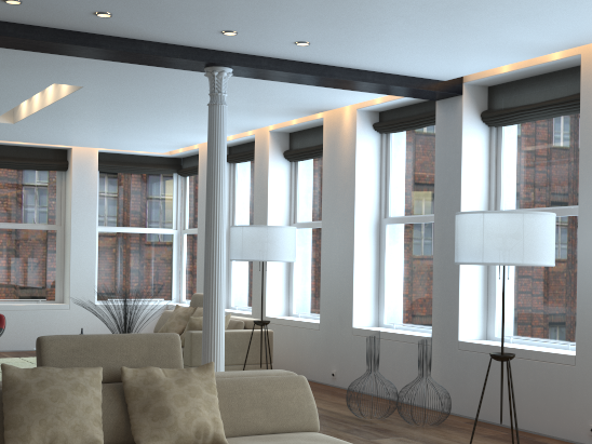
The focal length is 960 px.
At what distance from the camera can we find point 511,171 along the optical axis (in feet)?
28.3

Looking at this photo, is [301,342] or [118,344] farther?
[301,342]

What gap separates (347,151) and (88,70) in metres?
3.12

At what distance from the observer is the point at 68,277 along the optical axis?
14.2 m

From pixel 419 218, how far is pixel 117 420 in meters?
5.40

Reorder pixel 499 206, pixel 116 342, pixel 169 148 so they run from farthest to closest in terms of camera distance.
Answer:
pixel 169 148, pixel 499 206, pixel 116 342

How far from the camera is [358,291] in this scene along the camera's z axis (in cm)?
1021

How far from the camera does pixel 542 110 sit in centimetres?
808

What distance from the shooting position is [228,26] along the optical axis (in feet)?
22.2

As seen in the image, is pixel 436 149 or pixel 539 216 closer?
pixel 539 216

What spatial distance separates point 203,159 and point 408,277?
4.92 m

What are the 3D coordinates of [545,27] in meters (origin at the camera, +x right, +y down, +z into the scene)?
(1.71, -1.33, 6.64)

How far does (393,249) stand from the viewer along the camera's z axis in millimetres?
10138

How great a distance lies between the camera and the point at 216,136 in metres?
7.66

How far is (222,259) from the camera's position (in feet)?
25.1

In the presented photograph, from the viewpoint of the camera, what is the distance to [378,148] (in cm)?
1038

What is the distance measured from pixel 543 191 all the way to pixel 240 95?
3.14 metres

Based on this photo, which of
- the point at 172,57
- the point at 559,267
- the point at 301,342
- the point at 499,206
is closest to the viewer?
the point at 172,57

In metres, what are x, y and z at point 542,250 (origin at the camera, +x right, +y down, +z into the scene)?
(1.67, 0.19, 6.49)

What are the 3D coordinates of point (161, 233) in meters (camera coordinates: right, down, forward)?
(-2.14, 0.19, 15.25)

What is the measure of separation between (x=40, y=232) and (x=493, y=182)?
7.93m

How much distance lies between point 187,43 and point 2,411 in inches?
140

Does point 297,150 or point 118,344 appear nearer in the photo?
point 118,344
